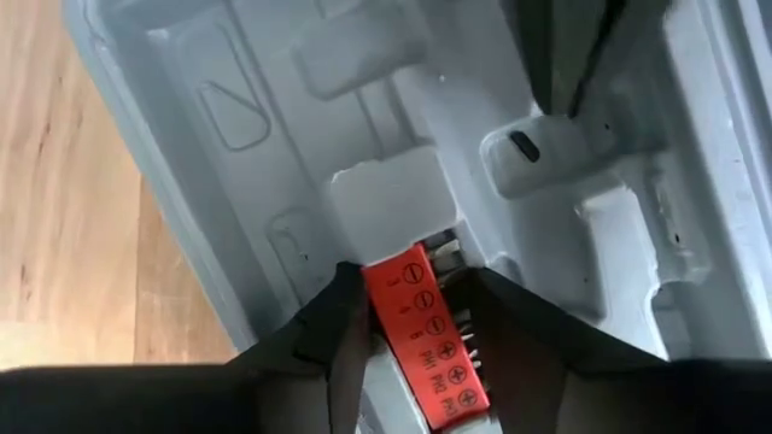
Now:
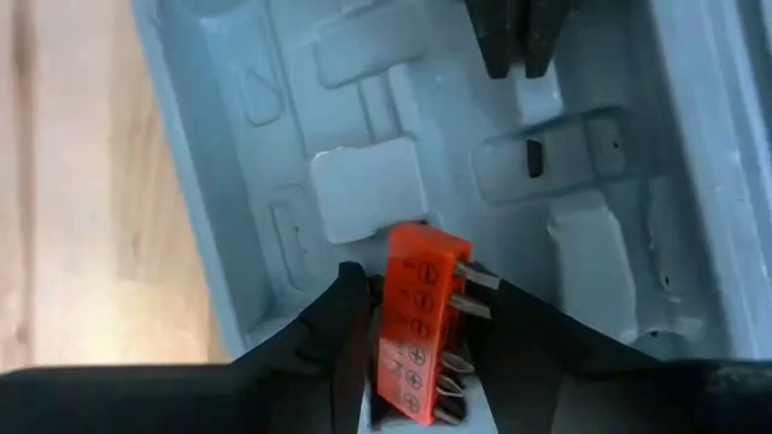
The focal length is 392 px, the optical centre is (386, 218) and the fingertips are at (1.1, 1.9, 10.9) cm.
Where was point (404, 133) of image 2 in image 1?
[420, 139]
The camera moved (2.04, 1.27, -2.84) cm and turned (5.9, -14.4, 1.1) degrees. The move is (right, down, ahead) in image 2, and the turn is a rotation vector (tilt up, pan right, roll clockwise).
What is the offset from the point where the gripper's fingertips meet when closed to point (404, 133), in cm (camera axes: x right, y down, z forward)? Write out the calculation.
In image 1: (420, 139)
Lens distortion: small
Without the rotation = (420, 139) rotated by (-5.9, 14.4, -1.1) degrees = (521, 176)
Parallax in x = 521 - 404 = 117 px
Pixels from centre = 521 - 386 = 135 px
Depth = (focal length · move right - pixels from centre · move ahead) / parallax = (392 · 2.04 - 135 · (-2.84)) / 117 = (799.68 - (-383.4)) / 117 = 1183.08 / 117 = 10.1 cm
Right of the camera = (x - centre x) · depth / focal length = (404 - 386) · 10.1 / 392 = 0.5 cm
Down from the camera = (y - centre y) · depth / focal length = (133 - 218) · 10.1 / 392 = -2.2 cm
From the fingertips = (right, down, depth) - fingertips = (0.5, -2.2, 10.1) - (1.1, 1.9, 10.9) = (-0.6, -4.1, -0.8) cm
Between the fingers? no
